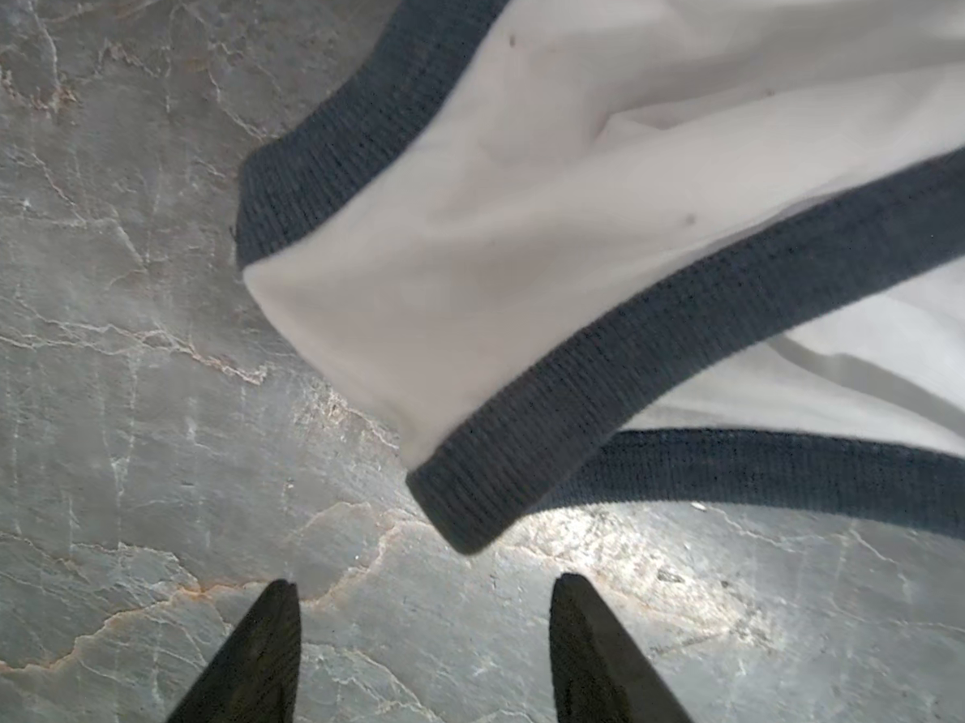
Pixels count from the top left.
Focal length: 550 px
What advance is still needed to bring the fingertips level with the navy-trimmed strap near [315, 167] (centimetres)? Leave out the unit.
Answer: 6.1
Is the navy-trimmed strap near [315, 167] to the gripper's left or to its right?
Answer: left
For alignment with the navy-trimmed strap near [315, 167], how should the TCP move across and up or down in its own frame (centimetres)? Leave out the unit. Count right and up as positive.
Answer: (-2.4, 6.1)
